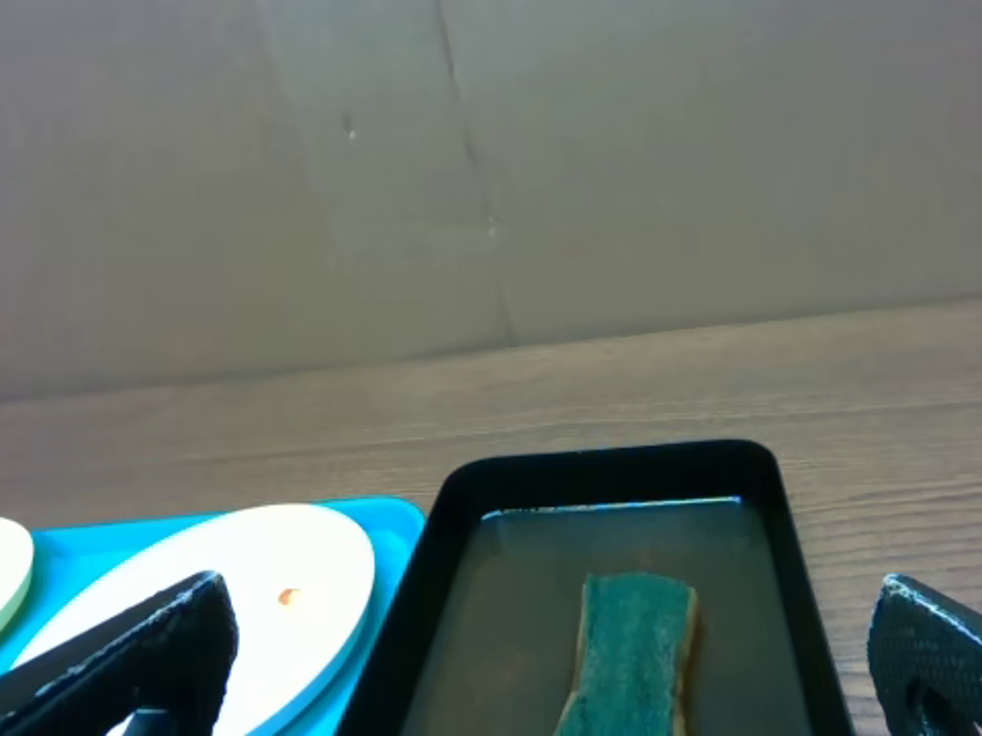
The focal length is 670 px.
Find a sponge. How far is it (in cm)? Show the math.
Position in the image: (639, 606)
Edge pixels: (578, 651), (686, 663)
Size in pixels = sqrt((686 - 578)^2 + (663 - 651)^2) = 109 px
Actual size ≈ 4.4 cm
Depth = focal length * actual size / size in pixels = 670 * 4.4 / 109 = 27.0 cm
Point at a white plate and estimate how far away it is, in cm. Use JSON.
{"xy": [293, 548], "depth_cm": 40.2}
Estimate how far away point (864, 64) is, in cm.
50.1
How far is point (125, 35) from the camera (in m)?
0.559
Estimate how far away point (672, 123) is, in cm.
53.9
